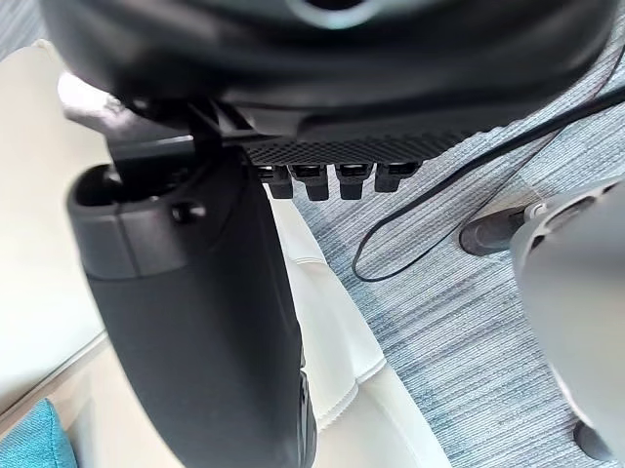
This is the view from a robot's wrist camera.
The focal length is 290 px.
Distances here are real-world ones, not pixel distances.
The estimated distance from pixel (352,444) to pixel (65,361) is 12 inches.
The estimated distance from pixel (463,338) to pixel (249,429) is 23 inches.
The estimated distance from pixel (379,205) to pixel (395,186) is 21 inches.
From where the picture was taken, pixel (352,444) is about 11 inches away.
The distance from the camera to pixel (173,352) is 2 inches.
